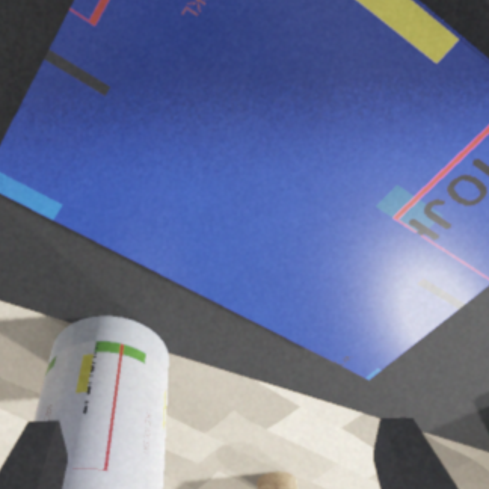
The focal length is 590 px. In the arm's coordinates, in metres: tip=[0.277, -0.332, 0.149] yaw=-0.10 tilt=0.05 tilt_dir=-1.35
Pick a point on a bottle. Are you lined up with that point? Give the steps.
Bottle: at (107, 432)
Going straight down, the gripper lands at: (210, 222)
Offset right in the image: about -0.038 m
Offset up in the image: about -0.062 m
Image right, in the arm's axes = (cos(yaw), sin(yaw)) = (cos(-0.10), sin(-0.10)) = (0.995, -0.100)
Image up, in the arm's axes = (-sin(yaw), cos(yaw)) = (0.100, 0.995)
Move = offset right * image right + offset up * image up = -0.038 * (0.995, -0.100) + (-0.062) * (0.100, 0.995) = (-0.044, -0.058) m
Goal = tip + move = (0.277, -0.332) + (-0.044, -0.058) = (0.233, -0.390) m
Length of the move = sqrt((-0.044)^2 + (-0.058)^2) = 0.073 m
Lined up (within 0.02 m)? 0.073 >= 0.02, so no
